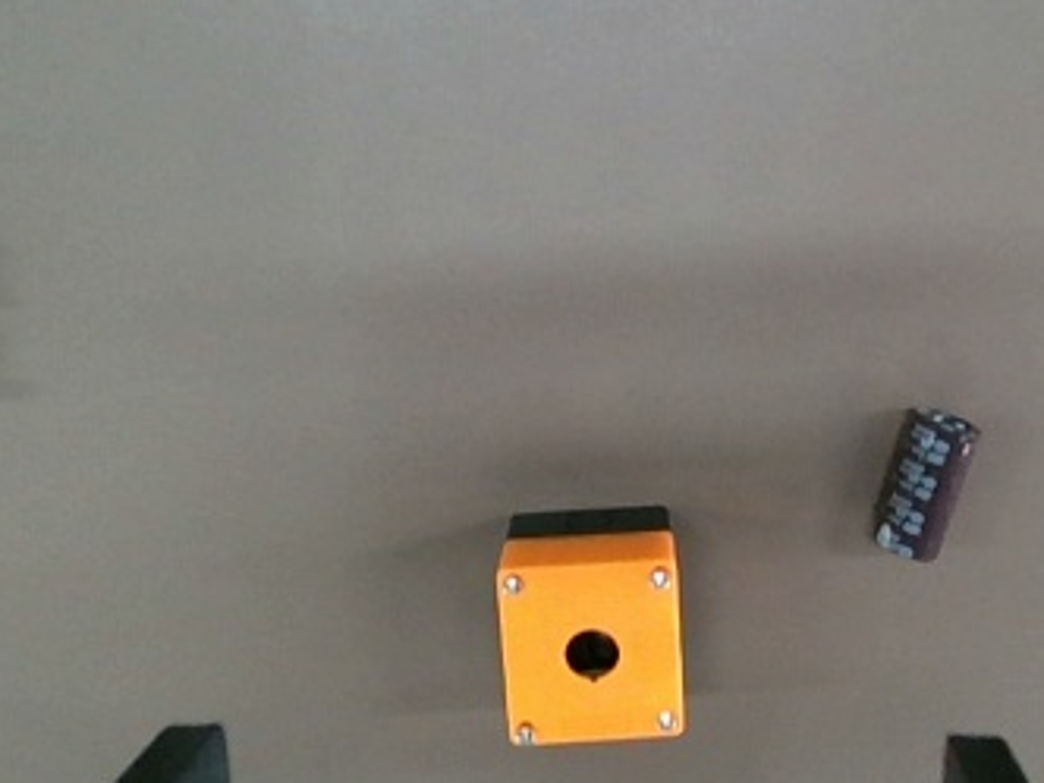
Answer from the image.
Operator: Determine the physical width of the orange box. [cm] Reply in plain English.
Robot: The orange box: about 7.1cm.
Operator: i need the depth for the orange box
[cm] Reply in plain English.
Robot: Looks like 48.6cm.
